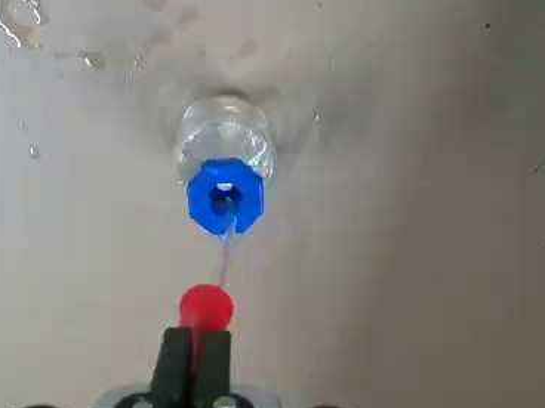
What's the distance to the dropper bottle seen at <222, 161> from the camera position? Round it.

The camera is 26 centimetres from the dropper bottle seen at <222, 161>.

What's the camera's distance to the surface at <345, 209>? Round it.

Looks like 39 centimetres.

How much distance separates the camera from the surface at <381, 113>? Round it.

It's roughly 36 centimetres from the lens.

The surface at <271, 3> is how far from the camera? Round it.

Maybe 33 centimetres.

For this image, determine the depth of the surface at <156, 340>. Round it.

Roughly 41 centimetres from the viewpoint.

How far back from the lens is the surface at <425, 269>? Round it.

The surface at <425, 269> sits about 41 centimetres away.

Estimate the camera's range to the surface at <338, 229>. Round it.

The depth is 39 centimetres.

